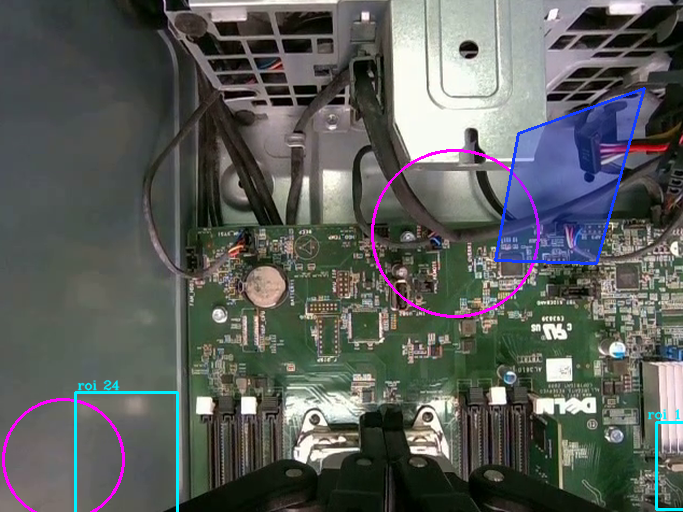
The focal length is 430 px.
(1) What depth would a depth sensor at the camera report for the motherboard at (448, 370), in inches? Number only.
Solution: 8.3
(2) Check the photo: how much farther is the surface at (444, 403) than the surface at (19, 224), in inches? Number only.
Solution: 4.1
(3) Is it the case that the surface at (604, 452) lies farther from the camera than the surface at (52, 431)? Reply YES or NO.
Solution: YES
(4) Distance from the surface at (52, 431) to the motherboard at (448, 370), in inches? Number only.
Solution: 6.5
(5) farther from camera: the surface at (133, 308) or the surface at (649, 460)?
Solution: surface at (649, 460)
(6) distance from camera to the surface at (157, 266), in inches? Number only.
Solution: 7.4
